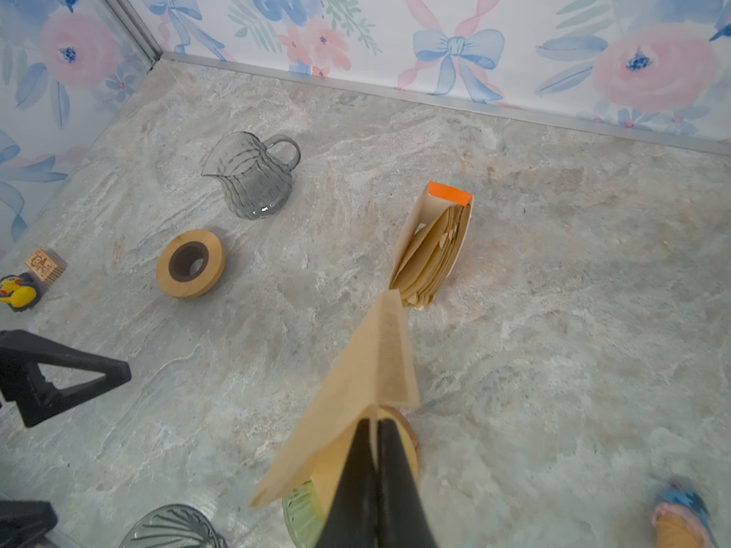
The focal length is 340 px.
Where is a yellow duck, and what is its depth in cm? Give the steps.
Pixel: (14, 291)
Edge pixels: (9, 275), (22, 310)
Apparent size = √((22 - 9)² + (310 - 275)²) = 37 px
True size ≈ 5.7 cm
Distance = focal length × true size / apparent size = 340 × 5.7 / 37 = 52.4 cm
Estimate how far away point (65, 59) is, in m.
0.66
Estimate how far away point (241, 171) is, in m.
0.47
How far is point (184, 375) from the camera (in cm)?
45.7
